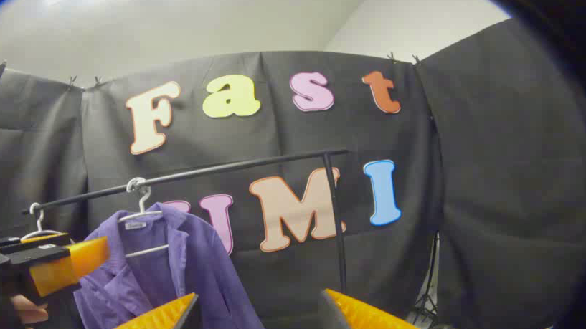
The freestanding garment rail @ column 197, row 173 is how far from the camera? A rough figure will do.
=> ~49 centimetres
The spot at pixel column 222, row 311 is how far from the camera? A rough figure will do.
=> ~48 centimetres
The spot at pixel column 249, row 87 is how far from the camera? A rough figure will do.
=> ~95 centimetres
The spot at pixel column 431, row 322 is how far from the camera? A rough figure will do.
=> ~96 centimetres
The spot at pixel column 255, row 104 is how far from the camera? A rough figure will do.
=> ~93 centimetres
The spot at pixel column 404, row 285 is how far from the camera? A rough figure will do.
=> ~92 centimetres
